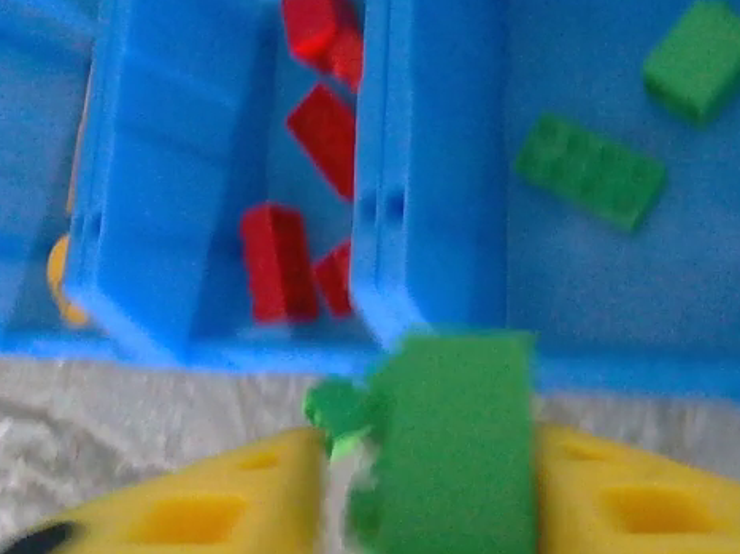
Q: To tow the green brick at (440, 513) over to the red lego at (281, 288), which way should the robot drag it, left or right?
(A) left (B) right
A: (A) left
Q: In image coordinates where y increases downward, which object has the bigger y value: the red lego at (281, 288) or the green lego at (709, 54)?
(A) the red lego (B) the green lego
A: (A) the red lego
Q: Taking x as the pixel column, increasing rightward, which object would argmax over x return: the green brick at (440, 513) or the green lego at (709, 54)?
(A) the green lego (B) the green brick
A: (A) the green lego
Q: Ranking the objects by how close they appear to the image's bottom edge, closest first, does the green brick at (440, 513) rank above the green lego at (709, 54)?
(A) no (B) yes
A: (B) yes
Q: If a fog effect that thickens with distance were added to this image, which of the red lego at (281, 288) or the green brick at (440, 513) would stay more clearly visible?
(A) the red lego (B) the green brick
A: (B) the green brick
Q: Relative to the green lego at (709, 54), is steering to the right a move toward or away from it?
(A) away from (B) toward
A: (B) toward
